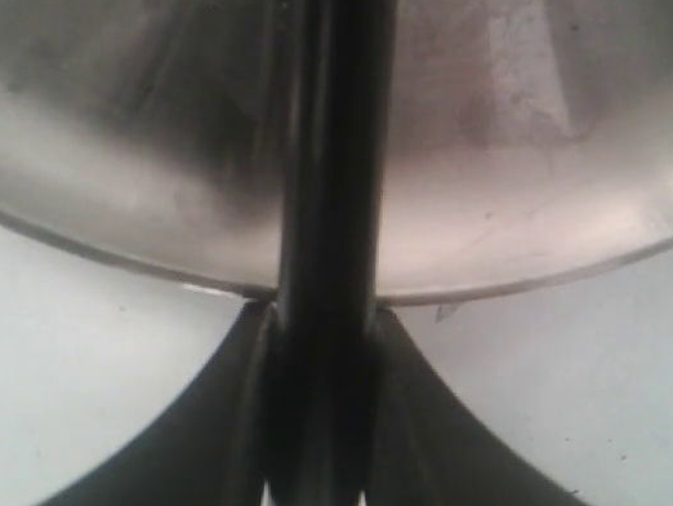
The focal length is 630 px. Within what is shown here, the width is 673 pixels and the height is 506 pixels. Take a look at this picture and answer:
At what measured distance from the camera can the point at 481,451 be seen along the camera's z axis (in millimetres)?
83

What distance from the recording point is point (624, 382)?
17.1 cm

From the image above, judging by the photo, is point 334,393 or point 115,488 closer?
point 115,488

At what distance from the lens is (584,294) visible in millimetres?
155

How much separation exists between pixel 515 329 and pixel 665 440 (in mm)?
64

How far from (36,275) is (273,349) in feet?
0.186

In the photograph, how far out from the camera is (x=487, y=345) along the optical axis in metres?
0.159

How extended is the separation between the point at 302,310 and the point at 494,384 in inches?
2.99

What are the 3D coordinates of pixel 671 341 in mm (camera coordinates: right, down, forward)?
(85, 22, 166)

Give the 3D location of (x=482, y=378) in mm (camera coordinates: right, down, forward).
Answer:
(37, 32, 164)

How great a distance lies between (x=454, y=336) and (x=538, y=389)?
1.19 inches

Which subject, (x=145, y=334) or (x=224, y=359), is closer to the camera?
(x=224, y=359)

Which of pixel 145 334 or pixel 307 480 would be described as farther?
pixel 145 334

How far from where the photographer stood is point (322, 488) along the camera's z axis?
0.112 metres

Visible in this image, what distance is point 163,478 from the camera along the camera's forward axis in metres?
0.071

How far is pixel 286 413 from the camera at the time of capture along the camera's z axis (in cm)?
11.2

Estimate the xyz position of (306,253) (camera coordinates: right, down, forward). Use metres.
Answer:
(-0.005, 0.000, 0.108)

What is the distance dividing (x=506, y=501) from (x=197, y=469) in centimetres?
3.4

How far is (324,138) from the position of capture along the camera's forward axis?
10.3cm

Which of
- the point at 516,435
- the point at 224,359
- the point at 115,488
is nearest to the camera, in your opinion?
the point at 115,488

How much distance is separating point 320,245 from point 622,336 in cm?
9.5

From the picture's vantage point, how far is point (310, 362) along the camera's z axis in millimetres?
110

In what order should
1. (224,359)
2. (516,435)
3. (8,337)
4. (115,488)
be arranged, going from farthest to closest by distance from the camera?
1. (516,435)
2. (8,337)
3. (224,359)
4. (115,488)
